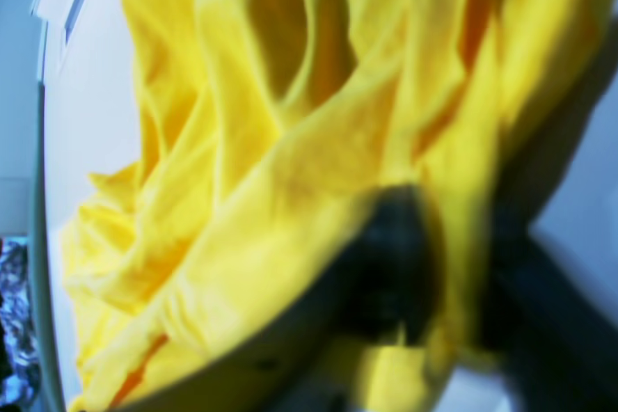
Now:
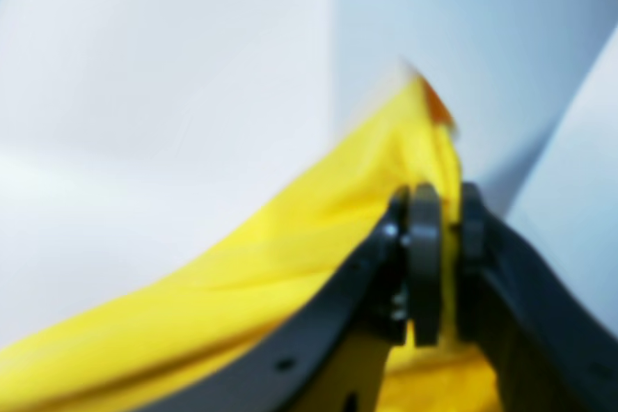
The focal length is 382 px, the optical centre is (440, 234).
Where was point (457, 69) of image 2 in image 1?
out of view
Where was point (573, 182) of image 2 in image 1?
out of view
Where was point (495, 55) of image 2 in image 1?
out of view
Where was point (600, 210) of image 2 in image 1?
out of view
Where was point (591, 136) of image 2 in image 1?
out of view
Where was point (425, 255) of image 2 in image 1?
moved
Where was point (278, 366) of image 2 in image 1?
on the gripper
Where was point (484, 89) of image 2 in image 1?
out of view
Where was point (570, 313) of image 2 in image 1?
on the gripper
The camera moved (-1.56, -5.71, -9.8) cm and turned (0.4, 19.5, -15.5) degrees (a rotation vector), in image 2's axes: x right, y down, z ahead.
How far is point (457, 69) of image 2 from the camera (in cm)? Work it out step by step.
Same point in image 1: out of view, so can't triangulate
Estimated depth ≈ 23.1 cm
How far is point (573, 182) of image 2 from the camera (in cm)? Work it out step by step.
Same point in image 1: out of view, so can't triangulate
Estimated depth ≈ 21.0 cm
